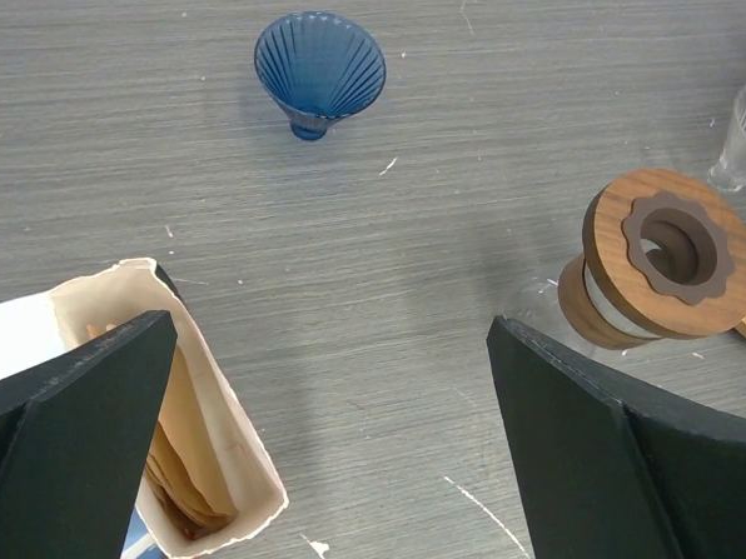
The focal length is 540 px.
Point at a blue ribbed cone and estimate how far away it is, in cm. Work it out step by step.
Pixel: (319, 59)
Endpoints: (287, 15), (352, 114)
Size in pixels = √((352 - 287)² + (114 - 15)²) = 118 px
True size ≈ 8.6 cm
Depth = focal length · true size / size in pixels = 540 · 8.6 / 118 = 39.4 cm
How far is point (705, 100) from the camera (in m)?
0.540
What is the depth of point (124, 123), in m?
0.435
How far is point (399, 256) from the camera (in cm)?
42.9
